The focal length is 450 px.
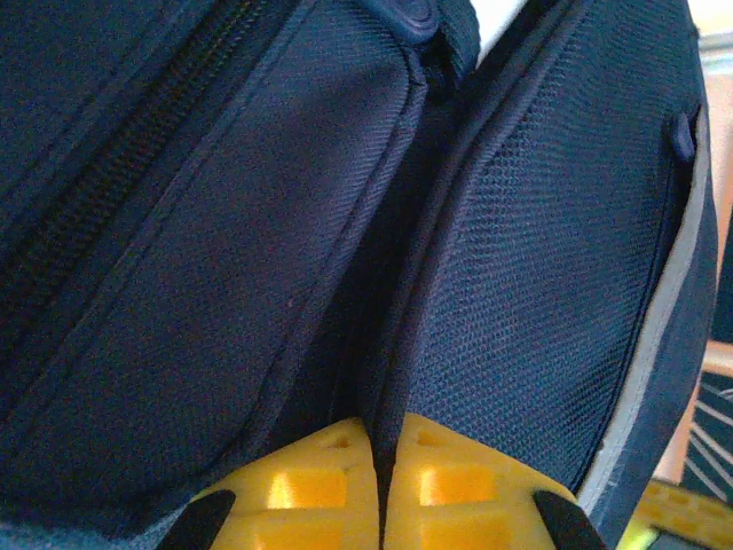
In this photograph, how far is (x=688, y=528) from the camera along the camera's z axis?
177 mm

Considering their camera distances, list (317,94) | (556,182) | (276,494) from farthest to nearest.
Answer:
(556,182), (317,94), (276,494)

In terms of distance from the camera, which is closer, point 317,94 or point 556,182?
point 317,94

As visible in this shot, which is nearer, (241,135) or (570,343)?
(241,135)

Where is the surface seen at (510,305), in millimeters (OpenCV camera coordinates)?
(35, 7, 108)

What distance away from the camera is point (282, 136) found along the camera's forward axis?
0.091 m

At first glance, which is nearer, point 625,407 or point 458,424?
point 458,424

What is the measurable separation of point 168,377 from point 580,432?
0.109m

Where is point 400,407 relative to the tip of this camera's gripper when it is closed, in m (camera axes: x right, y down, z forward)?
(0.005, -0.011, -0.012)

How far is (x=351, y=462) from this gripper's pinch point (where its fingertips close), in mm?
22

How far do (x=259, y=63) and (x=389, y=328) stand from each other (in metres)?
0.057

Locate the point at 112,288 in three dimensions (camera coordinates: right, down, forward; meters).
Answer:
(-0.042, 0.002, 0.075)

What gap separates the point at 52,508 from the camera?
71 millimetres

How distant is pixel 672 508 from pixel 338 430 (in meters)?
0.183

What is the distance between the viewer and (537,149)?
10.9 cm

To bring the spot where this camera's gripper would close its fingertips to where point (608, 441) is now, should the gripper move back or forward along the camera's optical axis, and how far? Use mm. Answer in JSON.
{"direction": "forward", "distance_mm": 42}

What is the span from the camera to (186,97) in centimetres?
8.1

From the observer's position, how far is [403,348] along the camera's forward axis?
84 mm

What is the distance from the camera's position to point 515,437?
0.112 meters

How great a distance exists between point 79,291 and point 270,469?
0.042 metres

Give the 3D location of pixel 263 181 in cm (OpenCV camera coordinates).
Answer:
(-2.0, -1.9, 8.9)

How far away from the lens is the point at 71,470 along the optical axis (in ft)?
0.238

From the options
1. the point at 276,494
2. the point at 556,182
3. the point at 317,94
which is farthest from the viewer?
the point at 556,182

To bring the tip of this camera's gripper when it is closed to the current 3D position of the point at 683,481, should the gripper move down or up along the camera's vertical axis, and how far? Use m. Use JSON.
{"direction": "down", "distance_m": 0.255}

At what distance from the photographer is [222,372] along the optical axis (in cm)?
8.5

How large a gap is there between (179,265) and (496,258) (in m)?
0.067

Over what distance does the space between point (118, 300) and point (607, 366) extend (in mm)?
128
